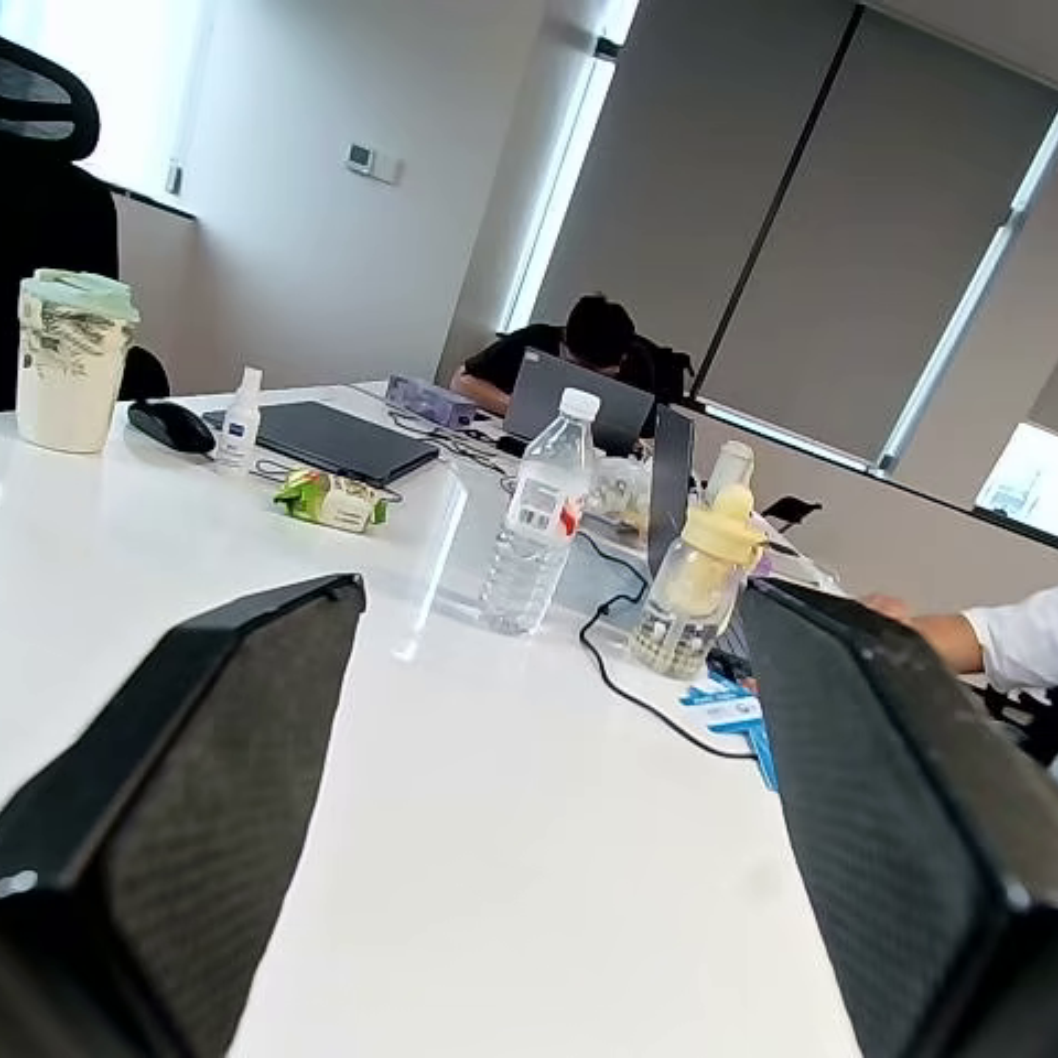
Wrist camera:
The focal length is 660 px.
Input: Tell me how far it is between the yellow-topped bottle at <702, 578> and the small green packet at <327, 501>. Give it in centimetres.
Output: about 40.4 cm
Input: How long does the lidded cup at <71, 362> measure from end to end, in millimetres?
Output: about 172 mm
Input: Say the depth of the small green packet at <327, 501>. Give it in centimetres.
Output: about 71.4 cm
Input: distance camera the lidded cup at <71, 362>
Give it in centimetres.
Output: about 61.3 cm
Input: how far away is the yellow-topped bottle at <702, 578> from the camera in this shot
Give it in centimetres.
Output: about 66.7 cm
